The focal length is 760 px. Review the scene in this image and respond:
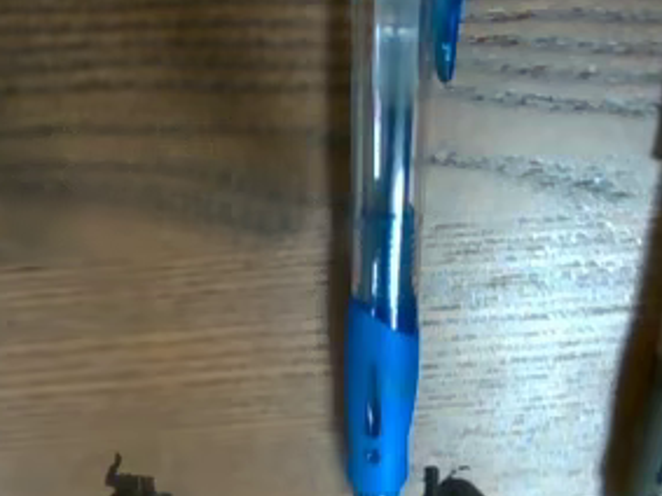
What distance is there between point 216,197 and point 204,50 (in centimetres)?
2.2

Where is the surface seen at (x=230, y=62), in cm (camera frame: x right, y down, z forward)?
(-1.4, -2.5, 10.2)

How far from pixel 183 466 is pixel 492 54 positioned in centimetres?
9.2

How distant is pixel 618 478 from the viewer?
0.501 ft

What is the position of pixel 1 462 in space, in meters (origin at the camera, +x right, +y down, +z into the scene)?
(-0.062, 0.040, 0.139)

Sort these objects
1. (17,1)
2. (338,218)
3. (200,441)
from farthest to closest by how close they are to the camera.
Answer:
1. (200,441)
2. (338,218)
3. (17,1)

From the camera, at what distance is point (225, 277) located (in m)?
0.121

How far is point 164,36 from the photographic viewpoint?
10.0 centimetres

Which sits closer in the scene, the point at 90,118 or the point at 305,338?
the point at 90,118

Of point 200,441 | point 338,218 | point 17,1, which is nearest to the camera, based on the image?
point 17,1

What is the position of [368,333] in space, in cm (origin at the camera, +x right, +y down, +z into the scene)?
(0.6, 1.3, 11.7)

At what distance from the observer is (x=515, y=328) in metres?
0.131

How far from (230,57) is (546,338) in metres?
0.072

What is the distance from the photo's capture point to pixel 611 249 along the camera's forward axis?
123 millimetres

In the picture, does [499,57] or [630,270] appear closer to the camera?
[499,57]

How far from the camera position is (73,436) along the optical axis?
0.137 meters

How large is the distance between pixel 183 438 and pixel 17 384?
0.031 m

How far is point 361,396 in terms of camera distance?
0.406ft

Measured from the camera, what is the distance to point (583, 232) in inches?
4.76

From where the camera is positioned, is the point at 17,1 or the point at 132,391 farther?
the point at 132,391

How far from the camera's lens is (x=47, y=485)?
0.470 ft

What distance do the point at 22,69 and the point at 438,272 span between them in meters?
0.069
